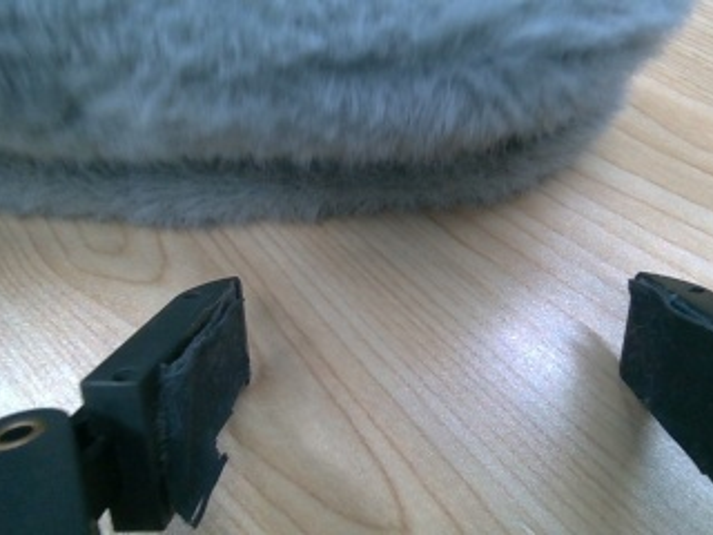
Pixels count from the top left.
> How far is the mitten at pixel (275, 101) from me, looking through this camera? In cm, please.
Somewhere near 9.6 cm.
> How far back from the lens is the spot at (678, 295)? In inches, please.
Estimated at 2.9 in.
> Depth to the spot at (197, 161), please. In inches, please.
Approximately 4.5 in.
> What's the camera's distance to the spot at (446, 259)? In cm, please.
Around 11.4 cm.
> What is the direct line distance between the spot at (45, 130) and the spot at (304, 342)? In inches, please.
The distance is about 2.8 in.
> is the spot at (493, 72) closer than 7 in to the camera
yes
